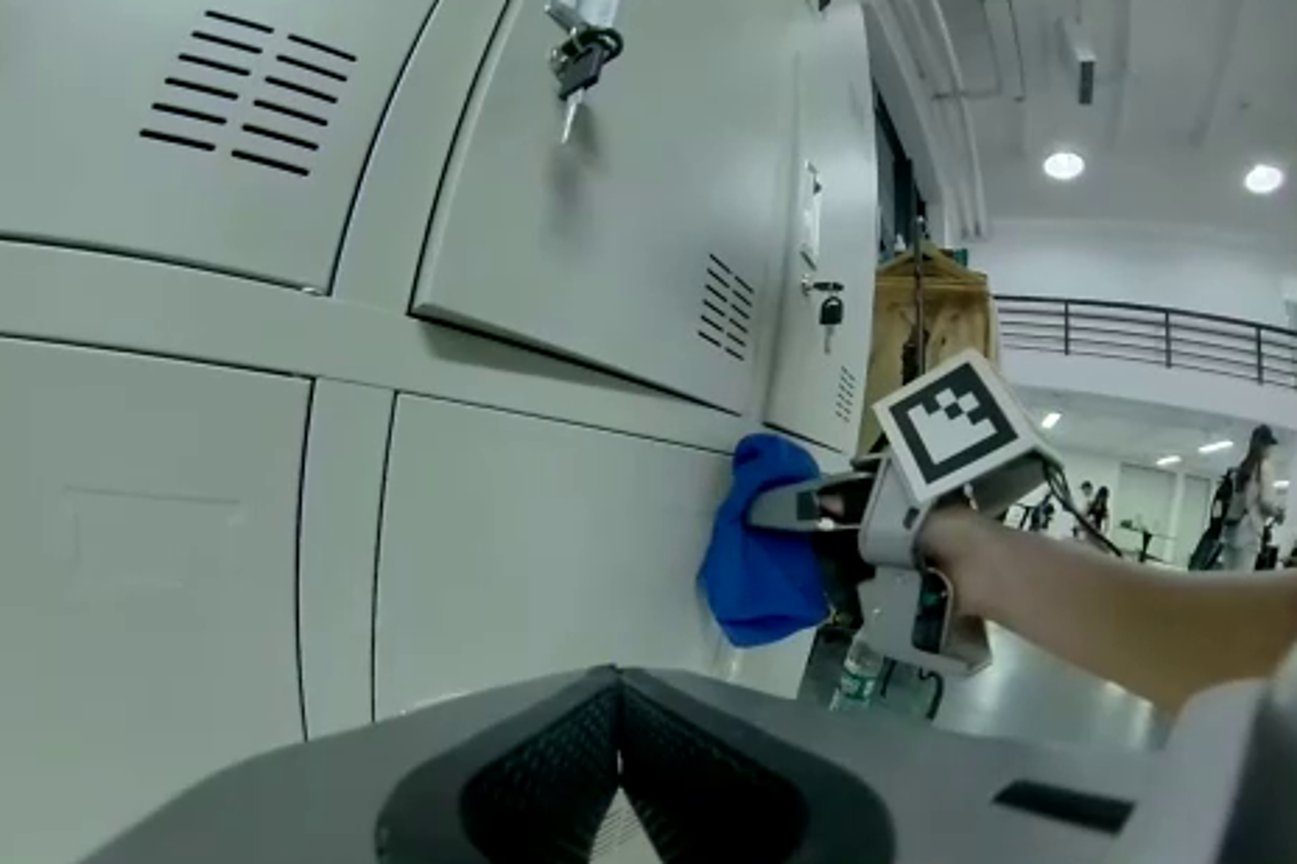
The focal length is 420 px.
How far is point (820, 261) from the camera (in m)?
0.393
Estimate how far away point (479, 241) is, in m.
0.155
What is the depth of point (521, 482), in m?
0.199
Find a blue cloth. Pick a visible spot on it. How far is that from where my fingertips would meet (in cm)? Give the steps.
Where the fingertips would meet: pixel (643, 652), depth ≈ 11.0 cm
Blue cloth: pixel (764, 585), depth ≈ 28.2 cm
Ahead = object depth - fingertip depth = 28.2 - 11.0 = 17.2 cm
Right of the fingertips ≈ 9.8 cm
Down from the fingertips ≈ 3.7 cm
Total distance = √(ahead² + right² + down²) = √(17.2² + 9.8² + 3.7²) = 20.1 cm
